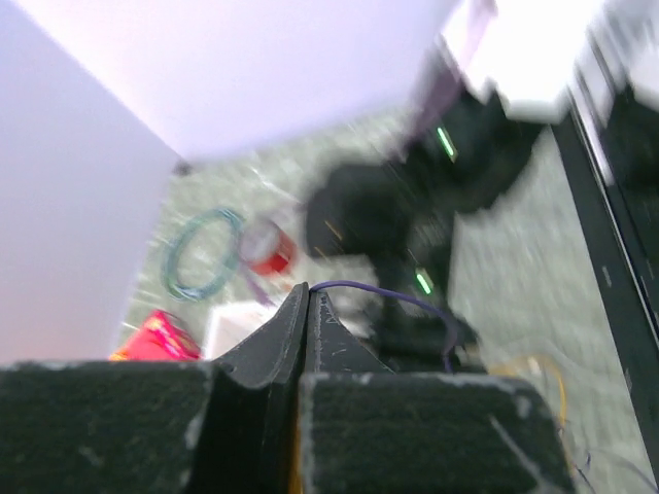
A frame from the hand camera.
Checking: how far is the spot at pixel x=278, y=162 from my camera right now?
approximately 730 mm
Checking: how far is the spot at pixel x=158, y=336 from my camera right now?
approximately 591 mm
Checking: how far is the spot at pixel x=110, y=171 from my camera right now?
approximately 714 mm
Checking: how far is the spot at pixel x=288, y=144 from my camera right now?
approximately 741 mm
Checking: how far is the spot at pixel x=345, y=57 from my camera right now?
approximately 641 mm
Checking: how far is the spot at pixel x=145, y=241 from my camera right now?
approximately 770 mm
